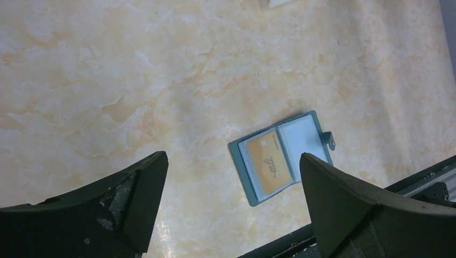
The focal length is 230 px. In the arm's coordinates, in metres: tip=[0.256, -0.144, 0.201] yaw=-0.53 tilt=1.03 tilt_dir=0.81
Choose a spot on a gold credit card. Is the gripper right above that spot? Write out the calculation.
Gold credit card: pixel (265, 148)
Where the gripper would land: (181, 158)
Error right in the picture ≈ 0.125 m
Error up in the picture ≈ 0.016 m
Picture right, in the arm's axes = (cos(yaw), sin(yaw)) = (cos(-0.53), sin(-0.53)) = (0.863, -0.506)
Picture up, in the arm's axes = (-sin(yaw), cos(yaw)) = (0.506, 0.863)
Move = error right · picture right + error up · picture up = 0.125 · (0.863, -0.506) + 0.016 · (0.506, 0.863) = (0.116, -0.049) m
Goal = tip + move = (0.256, -0.144) + (0.116, -0.049) = (0.372, -0.193) m
Distance to move = √(0.116² + (-0.049)²) = 0.126 m
Lined up (within 0.02 m)? 0.126 ≥ 0.02, so no
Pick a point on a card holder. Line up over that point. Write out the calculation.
Card holder: pixel (301, 137)
Where the gripper would land: (181, 158)
Error right in the picture ≈ 0.186 m
Error up in the picture ≈ 0.034 m
Picture right, in the arm's axes = (cos(yaw), sin(yaw)) = (cos(-0.53), sin(-0.53)) = (0.863, -0.506)
Picture up, in the arm's axes = (-sin(yaw), cos(yaw)) = (0.506, 0.863)
Move = error right · picture right + error up · picture up = 0.186 · (0.863, -0.506) + 0.034 · (0.506, 0.863) = (0.178, -0.065) m
Goal = tip + move = (0.256, -0.144) + (0.178, -0.065) = (0.434, -0.209) m
Distance to move = √(0.178² + (-0.065)²) = 0.189 m
Already lined up (within 0.02 m)? 0.189 ≥ 0.02, so no
